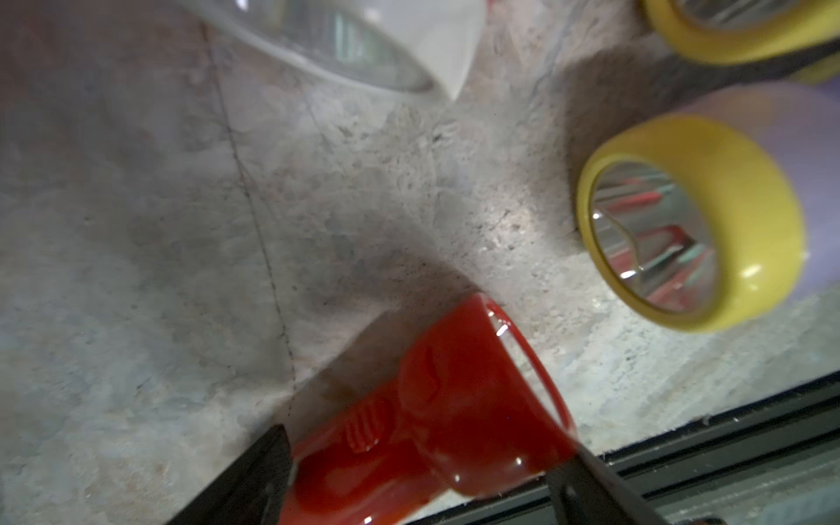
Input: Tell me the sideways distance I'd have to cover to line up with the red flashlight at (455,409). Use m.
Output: right 0.011 m
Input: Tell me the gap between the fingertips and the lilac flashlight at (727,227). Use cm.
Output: 9.3 cm
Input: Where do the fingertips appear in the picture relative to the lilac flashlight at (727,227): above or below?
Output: below
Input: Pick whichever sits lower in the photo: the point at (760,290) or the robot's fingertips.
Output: the robot's fingertips
